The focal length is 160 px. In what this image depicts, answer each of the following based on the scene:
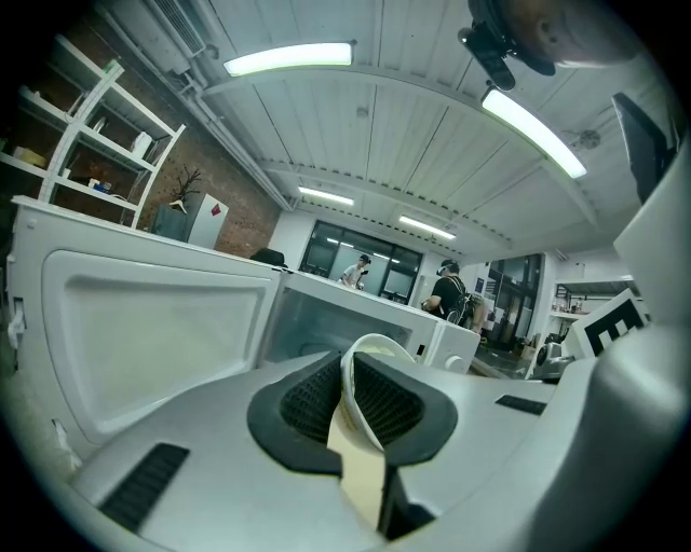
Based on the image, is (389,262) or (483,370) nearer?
(483,370)

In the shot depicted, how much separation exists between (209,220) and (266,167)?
1.816 m

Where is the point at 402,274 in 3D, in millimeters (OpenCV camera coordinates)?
(1691, -31, 4891)

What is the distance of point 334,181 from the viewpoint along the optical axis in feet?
9.245

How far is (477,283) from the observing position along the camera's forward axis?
460.6cm

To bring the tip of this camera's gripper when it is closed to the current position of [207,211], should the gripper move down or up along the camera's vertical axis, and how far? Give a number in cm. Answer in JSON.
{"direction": "up", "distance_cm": 94.9}

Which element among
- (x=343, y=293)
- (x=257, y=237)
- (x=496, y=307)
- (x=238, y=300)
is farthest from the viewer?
(x=496, y=307)

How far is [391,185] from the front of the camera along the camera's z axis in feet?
8.897

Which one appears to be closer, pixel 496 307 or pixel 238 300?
pixel 238 300

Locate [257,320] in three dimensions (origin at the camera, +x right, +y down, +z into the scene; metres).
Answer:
(-0.169, 0.086, 0.280)

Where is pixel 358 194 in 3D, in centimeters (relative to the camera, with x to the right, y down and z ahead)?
(26.0, -181.5, 342.9)

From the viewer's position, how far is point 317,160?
2559 mm

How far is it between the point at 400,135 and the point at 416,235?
330.2cm

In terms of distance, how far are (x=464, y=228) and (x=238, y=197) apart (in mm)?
4685

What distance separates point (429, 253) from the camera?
476.0 cm

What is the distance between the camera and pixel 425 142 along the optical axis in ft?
5.109

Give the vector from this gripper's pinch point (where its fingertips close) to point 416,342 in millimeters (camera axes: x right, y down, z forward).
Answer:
(130, 82, 191)

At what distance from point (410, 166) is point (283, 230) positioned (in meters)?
4.015

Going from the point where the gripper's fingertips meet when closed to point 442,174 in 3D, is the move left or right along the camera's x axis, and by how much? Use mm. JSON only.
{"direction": "right", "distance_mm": 1366}

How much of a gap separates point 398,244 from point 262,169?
13.440 ft

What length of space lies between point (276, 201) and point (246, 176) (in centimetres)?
128.3

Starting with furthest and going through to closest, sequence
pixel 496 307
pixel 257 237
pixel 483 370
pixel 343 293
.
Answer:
pixel 496 307, pixel 257 237, pixel 483 370, pixel 343 293

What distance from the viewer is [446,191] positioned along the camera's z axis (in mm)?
2260

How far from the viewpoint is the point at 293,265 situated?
4813 mm

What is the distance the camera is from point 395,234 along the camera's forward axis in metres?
4.765

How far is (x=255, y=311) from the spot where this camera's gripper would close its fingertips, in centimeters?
23.8

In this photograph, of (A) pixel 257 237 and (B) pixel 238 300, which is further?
(A) pixel 257 237
